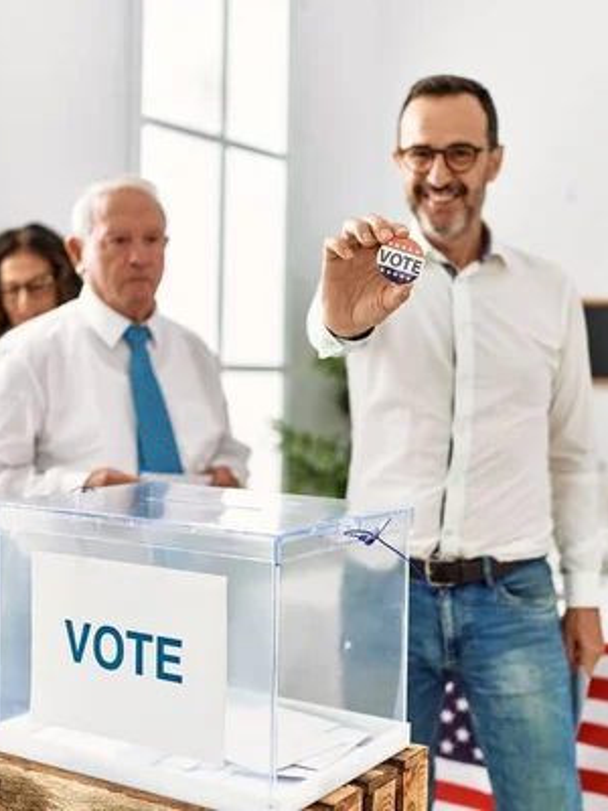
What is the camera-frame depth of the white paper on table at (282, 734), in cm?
101.6
